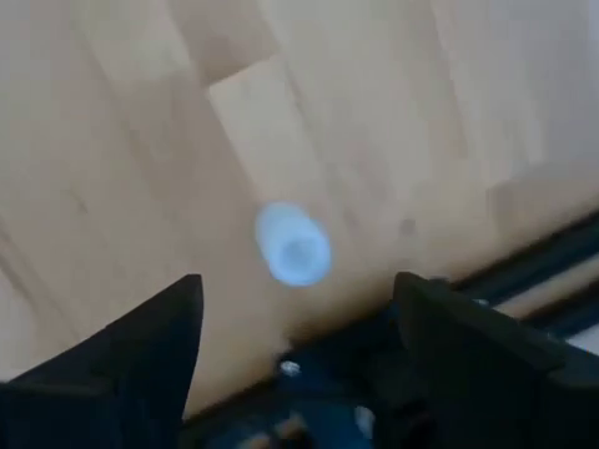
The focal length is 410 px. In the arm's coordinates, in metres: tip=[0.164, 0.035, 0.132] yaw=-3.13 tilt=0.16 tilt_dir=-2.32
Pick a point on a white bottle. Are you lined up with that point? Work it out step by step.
White bottle: at (292, 238)
Spot straight below the gripper: (260, 194)
Error right in the image ≈ 0.011 m
Error up in the image ≈ -0.012 m
Image right, in the arm's axes = (cos(yaw), sin(yaw)) = (cos(-3.13), sin(-3.13)) = (-1.000, -0.012)
Image up, in the arm's axes = (-sin(yaw), cos(yaw)) = (0.012, -1.000)
Move = error right · image right + error up · image up = 0.011 · (-1.000, -0.012) + (-0.012) · (0.012, -1.000) = (-0.011, 0.012) m
Goal = tip + move = (0.164, 0.035) + (-0.011, 0.012) = (0.153, 0.047) m
Length of the move = √((-0.011)² + 0.012²) = 0.016 m
Lined up (within 0.02 m)? 0.016 < 0.02, so yes
